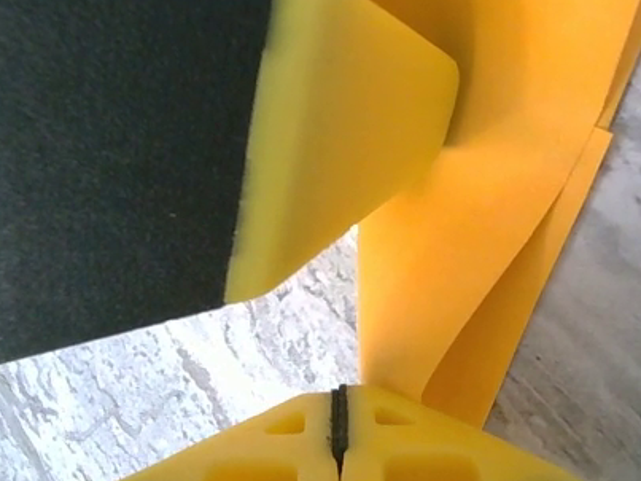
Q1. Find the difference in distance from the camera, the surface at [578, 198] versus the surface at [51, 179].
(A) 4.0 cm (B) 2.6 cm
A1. B

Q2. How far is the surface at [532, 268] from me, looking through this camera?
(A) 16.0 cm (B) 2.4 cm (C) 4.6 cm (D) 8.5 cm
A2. D

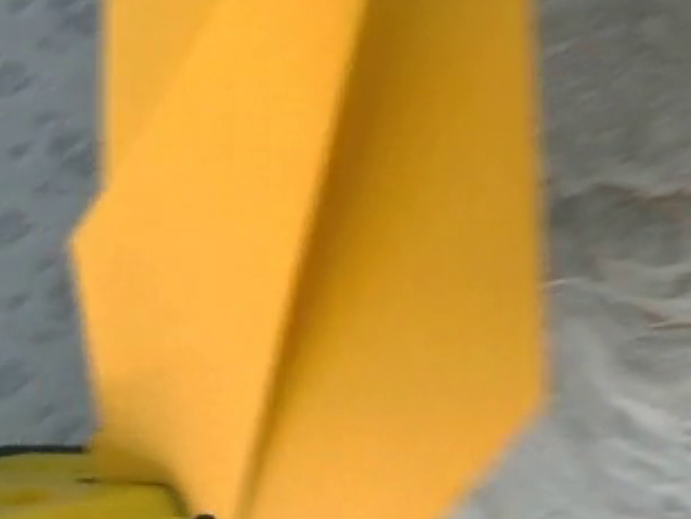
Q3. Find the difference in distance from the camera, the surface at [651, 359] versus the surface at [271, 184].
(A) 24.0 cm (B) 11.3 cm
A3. B

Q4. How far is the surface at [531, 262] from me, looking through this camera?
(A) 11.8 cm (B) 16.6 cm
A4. B

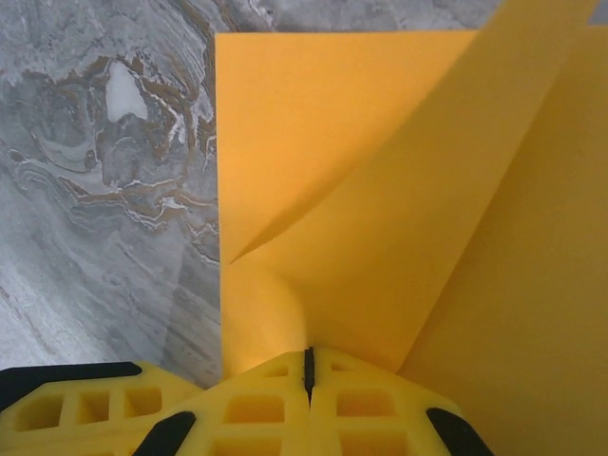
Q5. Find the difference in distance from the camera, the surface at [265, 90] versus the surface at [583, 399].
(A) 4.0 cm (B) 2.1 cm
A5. B

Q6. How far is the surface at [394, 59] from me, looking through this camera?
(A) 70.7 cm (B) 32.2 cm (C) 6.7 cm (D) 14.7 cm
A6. C

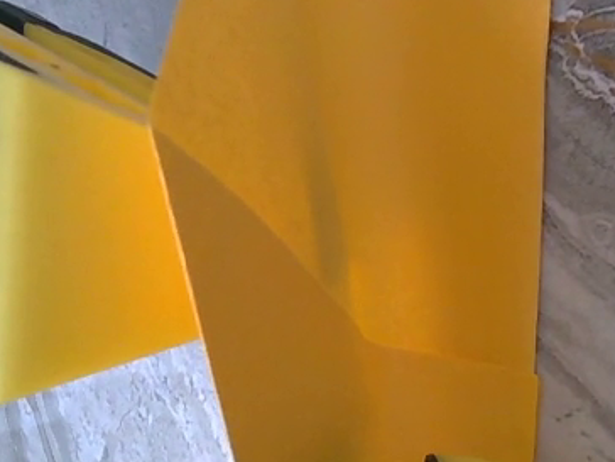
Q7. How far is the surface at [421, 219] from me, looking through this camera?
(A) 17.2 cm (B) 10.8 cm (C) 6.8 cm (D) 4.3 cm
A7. B

